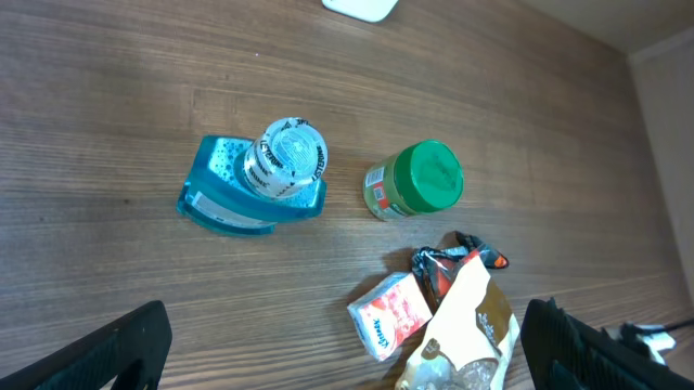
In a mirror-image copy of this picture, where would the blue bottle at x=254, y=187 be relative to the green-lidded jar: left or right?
right
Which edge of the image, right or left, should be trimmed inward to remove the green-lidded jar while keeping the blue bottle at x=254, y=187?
right
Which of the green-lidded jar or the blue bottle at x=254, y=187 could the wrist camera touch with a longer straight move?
the green-lidded jar
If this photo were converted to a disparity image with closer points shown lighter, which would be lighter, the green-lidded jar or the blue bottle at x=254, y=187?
the blue bottle
